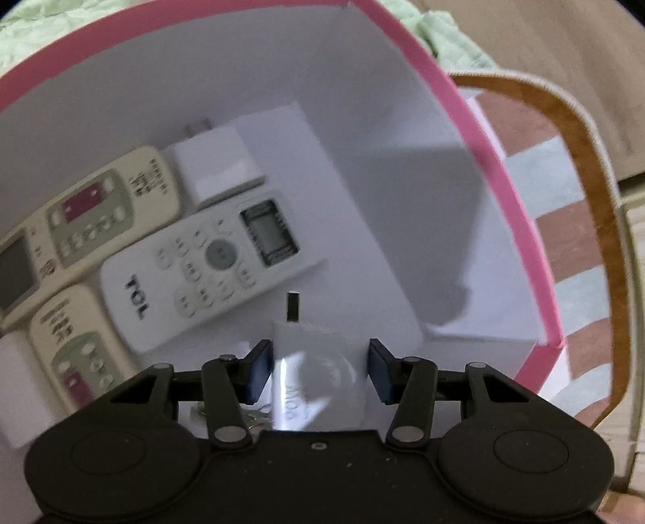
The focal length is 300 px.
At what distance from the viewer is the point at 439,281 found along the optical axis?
0.165 meters

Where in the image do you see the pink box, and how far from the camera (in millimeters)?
(504, 194), 102 millimeters

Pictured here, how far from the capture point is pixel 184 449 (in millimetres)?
49

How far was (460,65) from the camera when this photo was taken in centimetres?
20.9

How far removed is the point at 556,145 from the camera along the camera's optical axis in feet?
0.628

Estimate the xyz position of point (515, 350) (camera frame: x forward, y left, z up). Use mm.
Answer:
(121, -98, -35)

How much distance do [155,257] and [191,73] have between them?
0.093m

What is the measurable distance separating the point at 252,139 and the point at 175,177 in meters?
0.056

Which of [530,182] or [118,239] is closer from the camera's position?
[118,239]

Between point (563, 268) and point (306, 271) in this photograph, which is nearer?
point (306, 271)

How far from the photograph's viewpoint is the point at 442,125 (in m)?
0.110

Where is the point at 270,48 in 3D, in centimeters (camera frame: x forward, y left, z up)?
(11.9, 2.4, 11.8)

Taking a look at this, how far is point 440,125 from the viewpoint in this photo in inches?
4.33

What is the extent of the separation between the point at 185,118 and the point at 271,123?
61 millimetres

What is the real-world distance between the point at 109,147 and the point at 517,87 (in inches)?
12.81

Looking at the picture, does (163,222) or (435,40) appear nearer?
(163,222)

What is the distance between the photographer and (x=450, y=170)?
120mm

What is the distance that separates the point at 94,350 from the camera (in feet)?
0.381

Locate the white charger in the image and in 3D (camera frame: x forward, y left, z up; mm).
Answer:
(318, 379), at (118, 0, -41)
